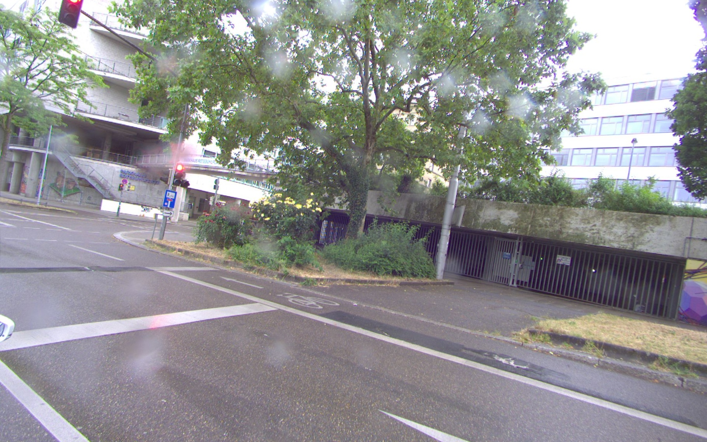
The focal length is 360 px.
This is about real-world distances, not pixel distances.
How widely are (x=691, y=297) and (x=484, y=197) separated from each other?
9.21m

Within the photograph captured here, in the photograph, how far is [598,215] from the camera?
52.0 feet

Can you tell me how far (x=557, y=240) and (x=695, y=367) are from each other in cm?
1182

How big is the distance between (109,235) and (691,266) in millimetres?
23382

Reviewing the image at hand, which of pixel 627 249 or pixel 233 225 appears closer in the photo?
pixel 233 225

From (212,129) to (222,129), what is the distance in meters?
1.45

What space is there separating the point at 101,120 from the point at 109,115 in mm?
2602

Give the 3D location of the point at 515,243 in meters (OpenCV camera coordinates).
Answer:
(8.28, 0.62, 18.78)

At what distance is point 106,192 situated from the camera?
115ft

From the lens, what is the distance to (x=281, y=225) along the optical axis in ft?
36.4

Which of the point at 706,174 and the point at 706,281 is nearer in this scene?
the point at 706,174

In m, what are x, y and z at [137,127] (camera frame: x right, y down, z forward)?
(-21.97, -10.01, 36.61)

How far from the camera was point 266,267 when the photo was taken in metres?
10.5

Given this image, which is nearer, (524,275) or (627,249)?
(627,249)

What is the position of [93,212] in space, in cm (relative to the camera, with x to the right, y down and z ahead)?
(-2260, -154, 3140)

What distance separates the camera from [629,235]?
1503cm

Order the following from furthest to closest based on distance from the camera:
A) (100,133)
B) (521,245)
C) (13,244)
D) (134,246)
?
1. (100,133)
2. (521,245)
3. (134,246)
4. (13,244)

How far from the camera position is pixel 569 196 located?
17492mm

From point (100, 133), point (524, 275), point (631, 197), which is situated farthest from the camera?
point (100, 133)

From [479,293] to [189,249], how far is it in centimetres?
1068

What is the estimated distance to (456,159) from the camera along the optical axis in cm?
1055

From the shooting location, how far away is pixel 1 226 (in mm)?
13576

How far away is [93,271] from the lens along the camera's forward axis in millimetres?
7566
